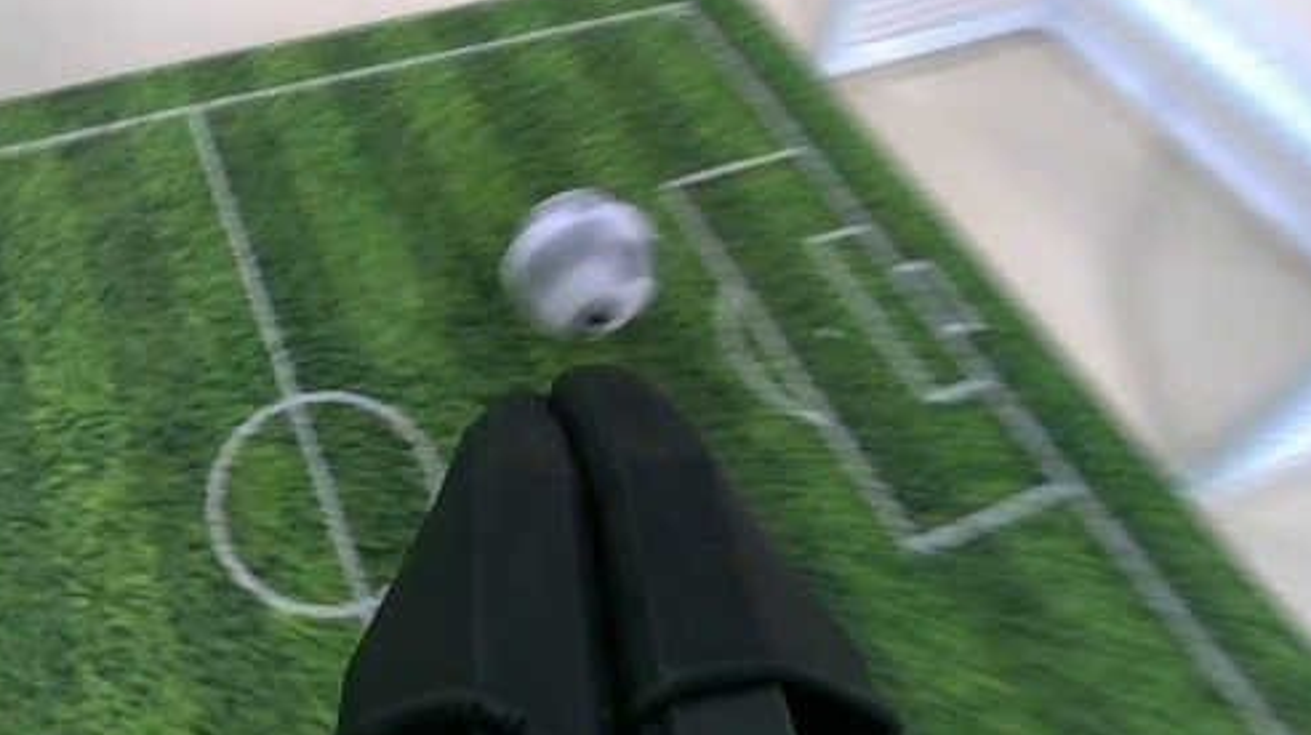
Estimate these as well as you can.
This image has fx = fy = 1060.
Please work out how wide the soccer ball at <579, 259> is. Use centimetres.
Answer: 2.3
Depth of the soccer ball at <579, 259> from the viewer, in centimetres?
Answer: 15.5
